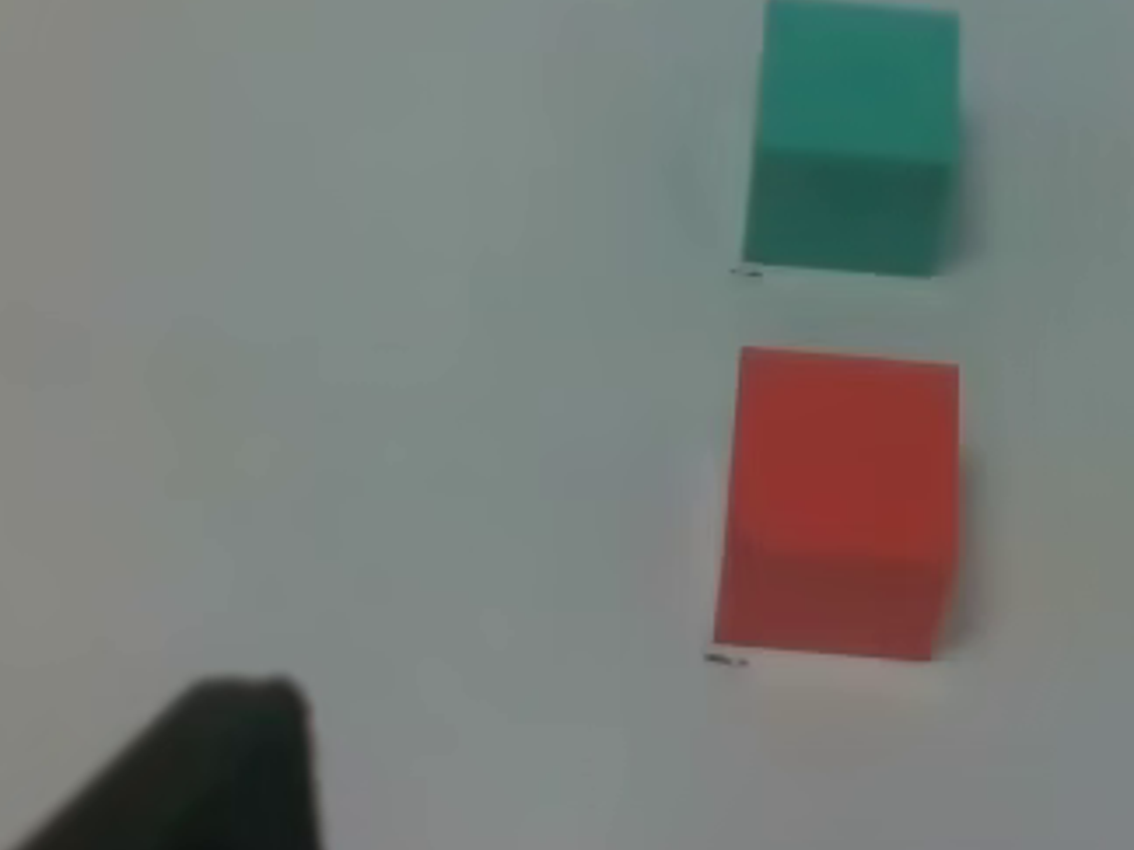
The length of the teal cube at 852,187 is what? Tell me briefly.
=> Lengthwise, the teal cube at 852,187 comes in at around 55 mm.
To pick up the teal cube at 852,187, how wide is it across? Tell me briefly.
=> The true width of the teal cube at 852,187 is 39 mm.
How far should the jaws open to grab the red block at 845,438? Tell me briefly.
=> Width-wise, the red block at 845,438 comes in at 40 mm.
